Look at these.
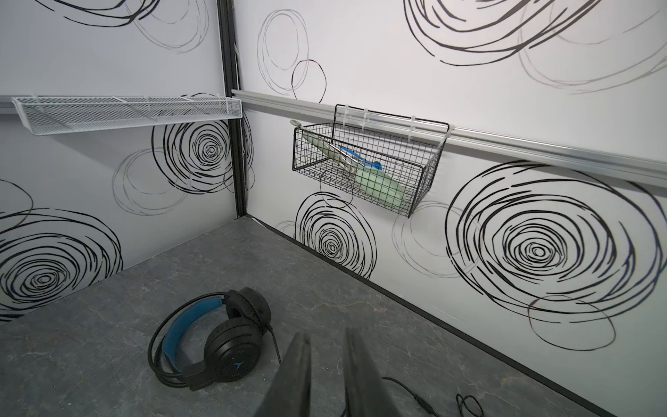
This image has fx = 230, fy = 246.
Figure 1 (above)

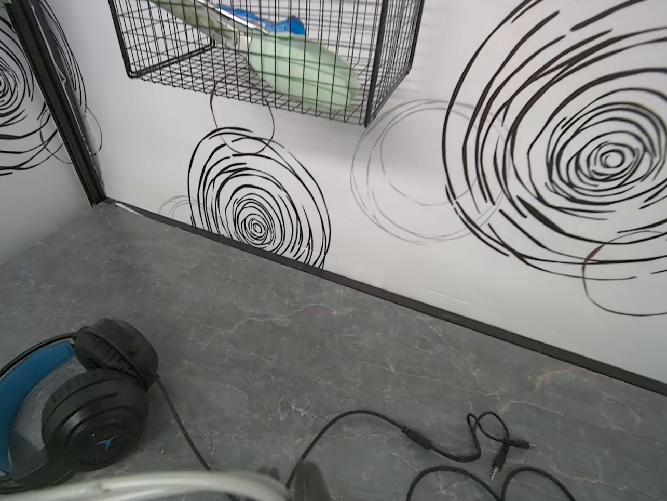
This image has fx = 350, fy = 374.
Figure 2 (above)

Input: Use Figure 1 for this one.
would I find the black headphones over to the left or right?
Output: Left.
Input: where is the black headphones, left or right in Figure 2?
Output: Left.
